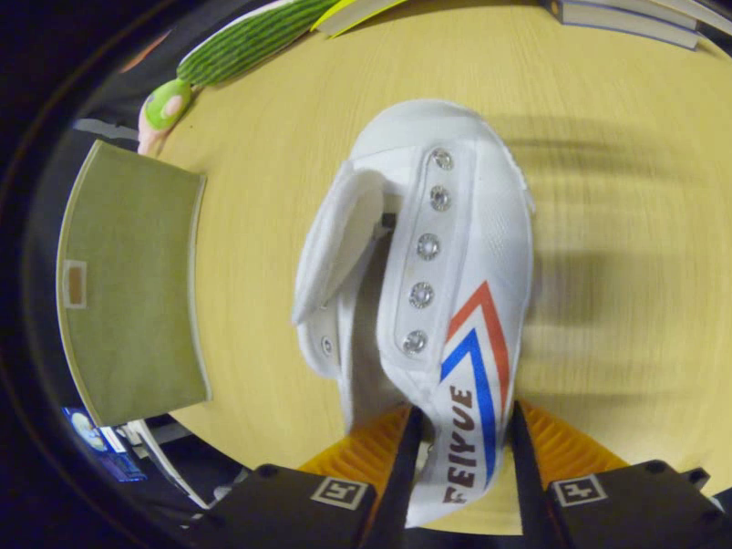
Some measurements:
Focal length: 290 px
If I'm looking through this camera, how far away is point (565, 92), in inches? Roughly 4.5 inches.
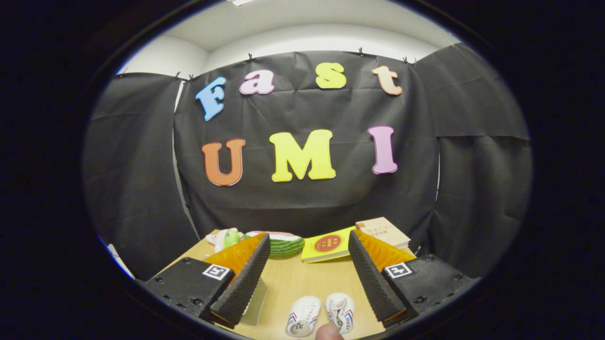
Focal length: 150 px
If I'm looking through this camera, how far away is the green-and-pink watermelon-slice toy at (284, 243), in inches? Roughly 23.5 inches.
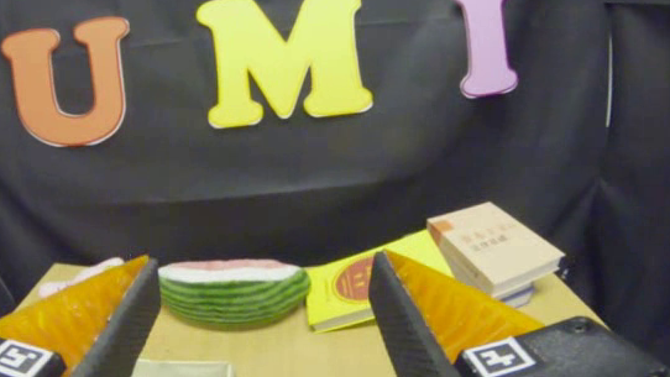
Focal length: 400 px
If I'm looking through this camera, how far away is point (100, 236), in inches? Roughly 33.6 inches.
